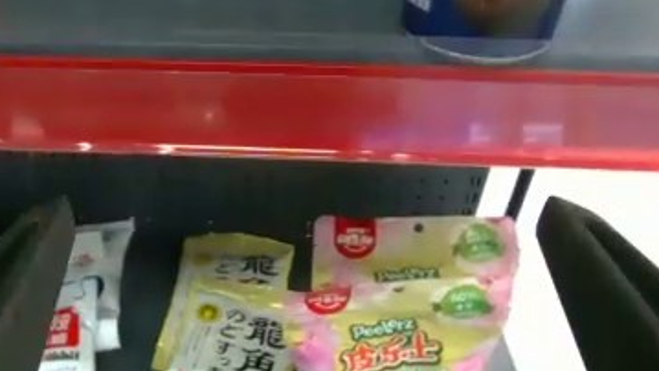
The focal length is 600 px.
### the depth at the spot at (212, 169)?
71.1 centimetres

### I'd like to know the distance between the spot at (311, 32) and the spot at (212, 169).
46.7 centimetres

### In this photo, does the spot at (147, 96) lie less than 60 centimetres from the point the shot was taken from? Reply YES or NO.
YES

